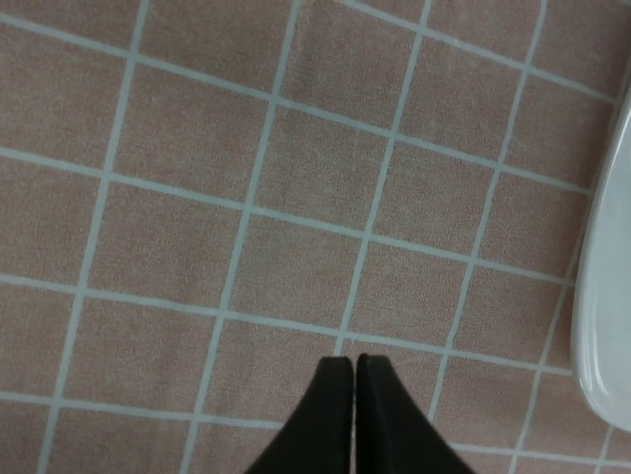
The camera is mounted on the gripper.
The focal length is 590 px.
Is the plate more than 20 cm from where the picture was taken? -> Yes.
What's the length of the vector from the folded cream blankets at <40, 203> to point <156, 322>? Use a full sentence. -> This photo doesn't show any folded cream blankets.
Point <135, 31> — depth? Use a full sentence. -> Point <135, 31> has a depth from the camera of 19.9 cm.
